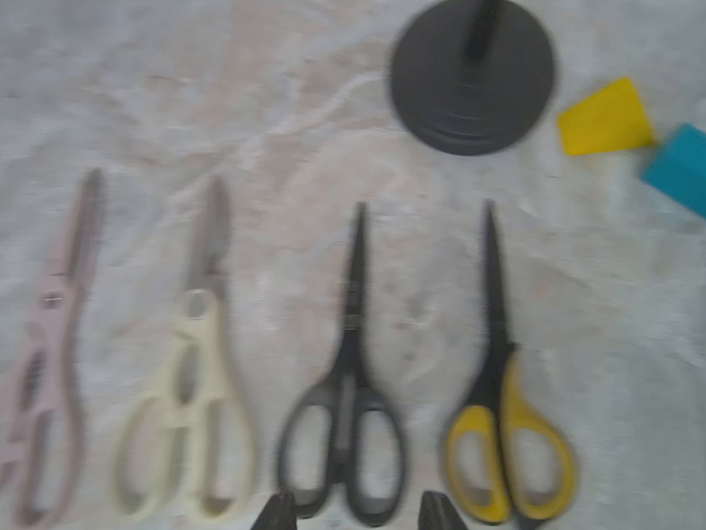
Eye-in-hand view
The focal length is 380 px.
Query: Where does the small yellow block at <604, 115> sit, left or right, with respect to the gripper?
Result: Right.
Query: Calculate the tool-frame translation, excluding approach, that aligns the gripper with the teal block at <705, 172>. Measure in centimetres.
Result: The alignment correction needed for the teal block at <705, 172> in the tool frame is 19.9 cm right and 4.4 cm up.
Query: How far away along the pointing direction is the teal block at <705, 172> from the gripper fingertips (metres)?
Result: The teal block at <705, 172> is 0.165 m ahead.
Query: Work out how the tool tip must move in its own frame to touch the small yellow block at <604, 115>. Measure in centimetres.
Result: It's 15.3 cm right, 7.0 cm up and 20.0 cm forward in the gripper's frame.
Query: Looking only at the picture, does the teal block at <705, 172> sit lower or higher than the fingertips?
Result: The teal block at <705, 172> is higher in the picture.
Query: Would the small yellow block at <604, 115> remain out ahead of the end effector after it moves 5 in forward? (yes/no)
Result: yes
